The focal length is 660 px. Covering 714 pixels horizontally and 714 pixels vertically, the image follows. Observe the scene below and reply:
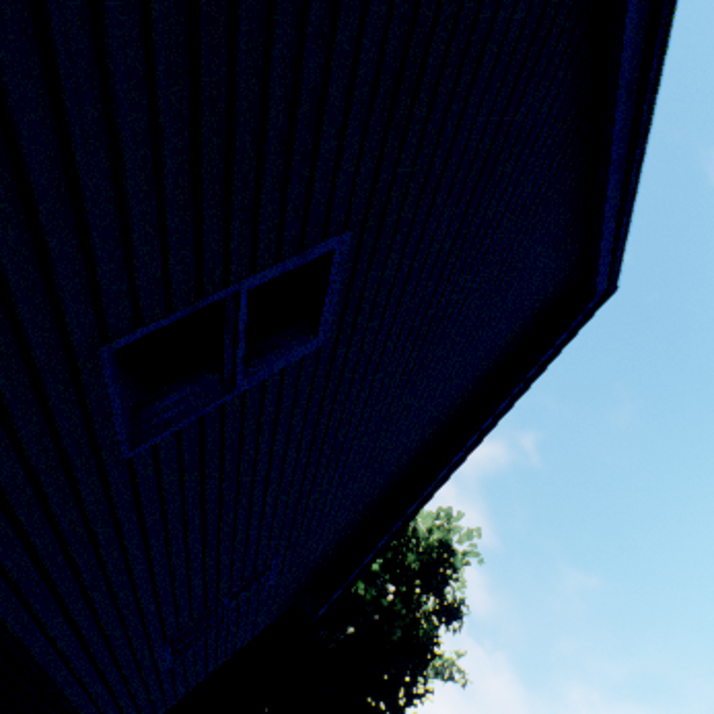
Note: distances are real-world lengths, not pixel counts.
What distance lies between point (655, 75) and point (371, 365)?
297 centimetres

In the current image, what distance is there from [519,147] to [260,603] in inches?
267

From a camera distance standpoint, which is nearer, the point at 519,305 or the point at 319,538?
the point at 519,305

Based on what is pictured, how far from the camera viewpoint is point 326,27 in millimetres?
2814

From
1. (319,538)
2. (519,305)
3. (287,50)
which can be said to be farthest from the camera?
(319,538)

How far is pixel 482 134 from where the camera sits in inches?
171

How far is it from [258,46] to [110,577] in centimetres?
386

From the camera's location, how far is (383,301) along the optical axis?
197 inches

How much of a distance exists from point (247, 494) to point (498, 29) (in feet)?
13.1

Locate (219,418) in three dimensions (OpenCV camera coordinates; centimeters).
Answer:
(-89, 43, 441)

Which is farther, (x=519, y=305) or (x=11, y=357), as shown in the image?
(x=519, y=305)

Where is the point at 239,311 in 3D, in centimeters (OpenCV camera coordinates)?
(-63, -23, 373)

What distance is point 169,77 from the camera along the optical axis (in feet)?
8.08

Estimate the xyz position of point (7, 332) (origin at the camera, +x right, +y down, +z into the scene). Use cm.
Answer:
(-135, -8, 271)

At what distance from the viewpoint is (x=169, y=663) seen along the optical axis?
759cm

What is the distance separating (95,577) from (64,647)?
3.09ft

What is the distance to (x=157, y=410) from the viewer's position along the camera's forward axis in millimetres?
4142

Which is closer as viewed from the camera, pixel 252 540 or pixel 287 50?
pixel 287 50

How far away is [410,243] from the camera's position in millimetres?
4665

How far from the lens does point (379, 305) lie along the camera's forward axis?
5.00 m

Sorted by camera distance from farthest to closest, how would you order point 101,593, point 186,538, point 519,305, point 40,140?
point 519,305
point 186,538
point 101,593
point 40,140

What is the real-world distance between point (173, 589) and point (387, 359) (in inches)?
114

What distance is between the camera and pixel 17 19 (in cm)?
201
